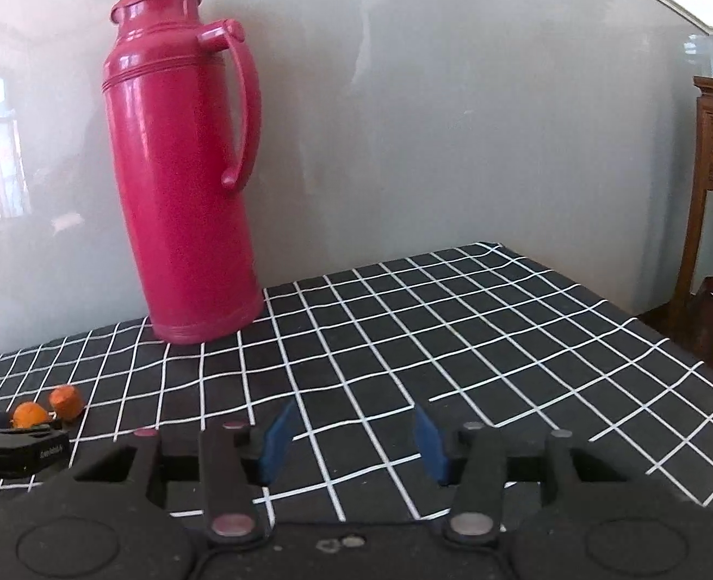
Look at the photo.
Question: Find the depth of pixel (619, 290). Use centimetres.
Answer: Approx. 74.8 cm.

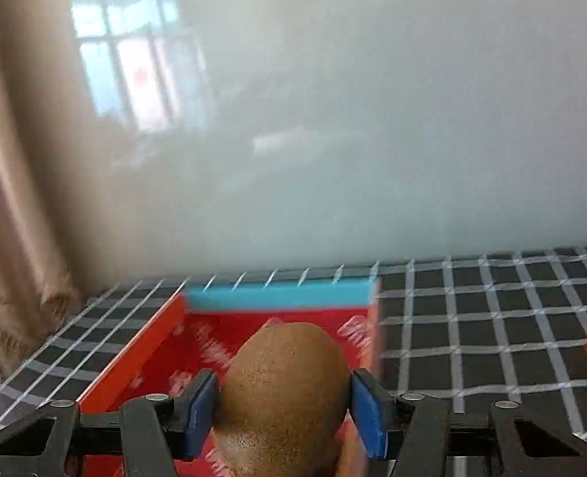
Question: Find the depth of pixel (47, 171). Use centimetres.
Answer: Approx. 57.9 cm.

